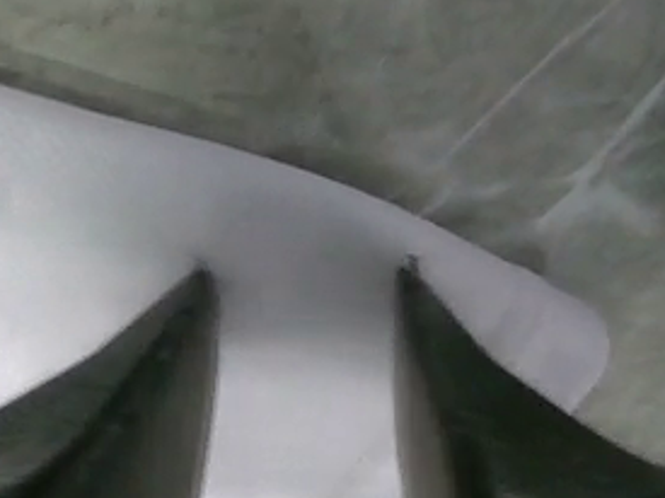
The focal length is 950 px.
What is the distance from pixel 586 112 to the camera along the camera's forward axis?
0.497ft

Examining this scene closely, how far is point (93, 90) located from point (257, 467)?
3.36 inches

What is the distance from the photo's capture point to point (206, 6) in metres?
0.124

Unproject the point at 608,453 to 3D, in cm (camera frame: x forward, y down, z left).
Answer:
(8.2, 1.7, -2.3)

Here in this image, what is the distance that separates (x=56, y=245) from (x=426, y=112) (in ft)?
0.192

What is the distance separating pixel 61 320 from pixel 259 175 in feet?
0.128

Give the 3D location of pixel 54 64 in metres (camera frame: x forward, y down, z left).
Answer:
(0.123, -0.024, 0.036)

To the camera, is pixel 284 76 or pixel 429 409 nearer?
pixel 429 409

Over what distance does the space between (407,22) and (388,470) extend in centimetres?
9.7

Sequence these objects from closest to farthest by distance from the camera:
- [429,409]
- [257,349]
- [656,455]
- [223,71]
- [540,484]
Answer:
[540,484] < [429,409] < [223,71] < [257,349] < [656,455]

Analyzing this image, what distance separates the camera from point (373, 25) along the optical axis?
132 millimetres

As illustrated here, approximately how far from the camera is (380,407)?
180 mm

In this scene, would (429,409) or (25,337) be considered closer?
(429,409)

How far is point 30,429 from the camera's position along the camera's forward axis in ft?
0.289

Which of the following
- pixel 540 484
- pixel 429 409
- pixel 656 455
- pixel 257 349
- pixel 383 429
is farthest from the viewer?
pixel 656 455

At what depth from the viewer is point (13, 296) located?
0.144m

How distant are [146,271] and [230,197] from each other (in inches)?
0.72

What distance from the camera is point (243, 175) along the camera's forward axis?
0.462 ft

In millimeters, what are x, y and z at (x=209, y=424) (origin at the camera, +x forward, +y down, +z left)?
(155, 28, 20)

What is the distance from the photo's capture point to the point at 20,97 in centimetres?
12.5

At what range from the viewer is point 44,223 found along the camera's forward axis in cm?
13.7

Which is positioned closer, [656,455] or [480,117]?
[480,117]

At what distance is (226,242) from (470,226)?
0.042m
